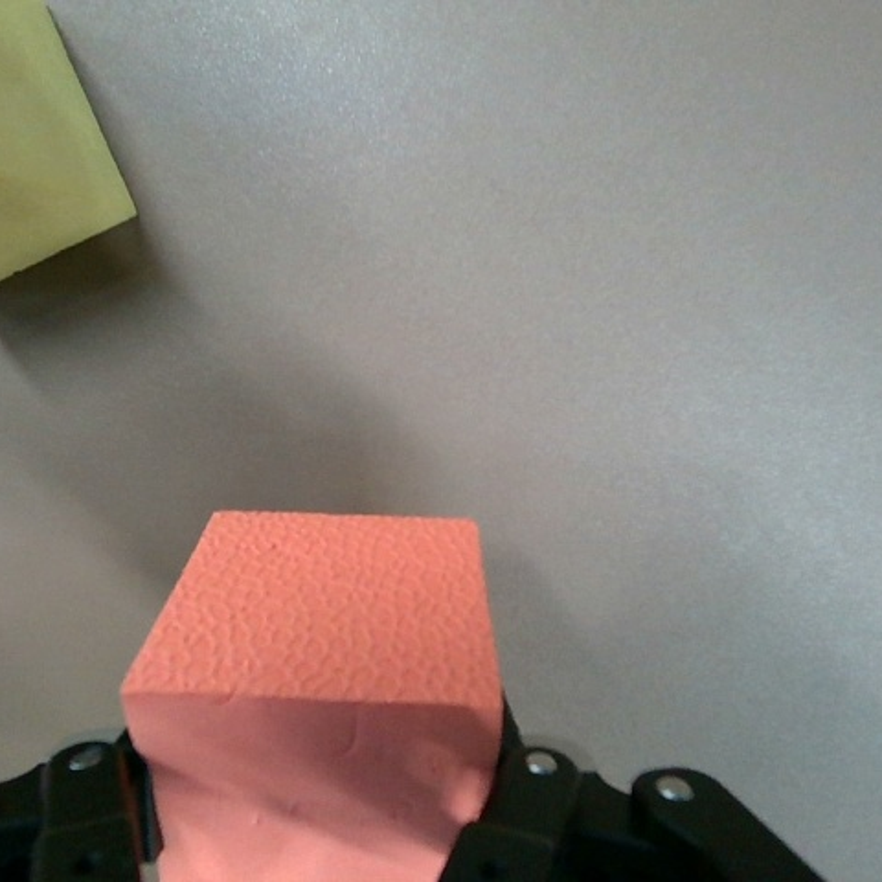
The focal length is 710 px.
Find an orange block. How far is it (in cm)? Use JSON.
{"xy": [311, 689], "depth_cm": 10.6}
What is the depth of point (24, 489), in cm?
22.6
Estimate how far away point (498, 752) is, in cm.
11.7
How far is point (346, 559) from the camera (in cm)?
13.8
